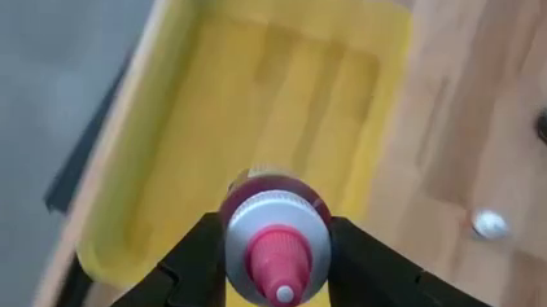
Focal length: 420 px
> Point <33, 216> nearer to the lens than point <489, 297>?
nope
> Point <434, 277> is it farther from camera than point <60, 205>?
nope
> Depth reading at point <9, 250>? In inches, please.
46.5
